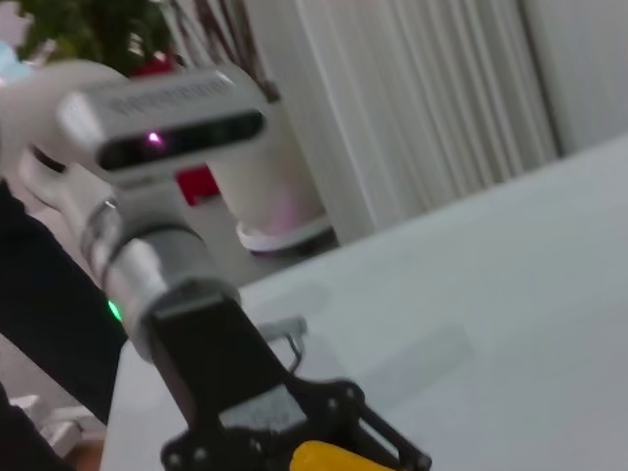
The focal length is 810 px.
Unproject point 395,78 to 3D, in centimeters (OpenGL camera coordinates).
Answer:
(18.3, 35.5, -184.7)

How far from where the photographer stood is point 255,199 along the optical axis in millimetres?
2417

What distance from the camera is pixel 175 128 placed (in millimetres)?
361

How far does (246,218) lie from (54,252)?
4.110 feet

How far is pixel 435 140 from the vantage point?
1921 millimetres

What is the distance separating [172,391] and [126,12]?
11.492 feet

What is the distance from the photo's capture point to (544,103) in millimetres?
1920

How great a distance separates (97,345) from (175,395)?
97.0 centimetres

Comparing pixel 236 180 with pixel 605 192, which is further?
pixel 236 180

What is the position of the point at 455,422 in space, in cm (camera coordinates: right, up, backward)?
(8.1, -10.6, -46.4)

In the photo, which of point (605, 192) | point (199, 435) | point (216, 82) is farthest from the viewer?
point (605, 192)

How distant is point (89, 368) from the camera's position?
1.280 meters

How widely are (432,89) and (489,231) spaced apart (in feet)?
4.185

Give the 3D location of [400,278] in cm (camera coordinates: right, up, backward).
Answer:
(6.8, -3.4, -63.6)

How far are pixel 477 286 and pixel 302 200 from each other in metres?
1.779

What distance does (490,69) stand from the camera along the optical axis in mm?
1877

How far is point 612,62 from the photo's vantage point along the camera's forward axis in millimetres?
1482

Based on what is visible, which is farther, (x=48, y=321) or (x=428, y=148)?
(x=428, y=148)

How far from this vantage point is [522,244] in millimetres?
611

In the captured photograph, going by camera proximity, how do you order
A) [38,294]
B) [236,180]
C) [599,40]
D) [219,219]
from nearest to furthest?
[38,294] < [599,40] < [236,180] < [219,219]

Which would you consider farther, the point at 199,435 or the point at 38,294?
the point at 38,294

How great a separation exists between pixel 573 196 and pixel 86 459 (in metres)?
1.656

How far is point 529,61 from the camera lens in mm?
1889
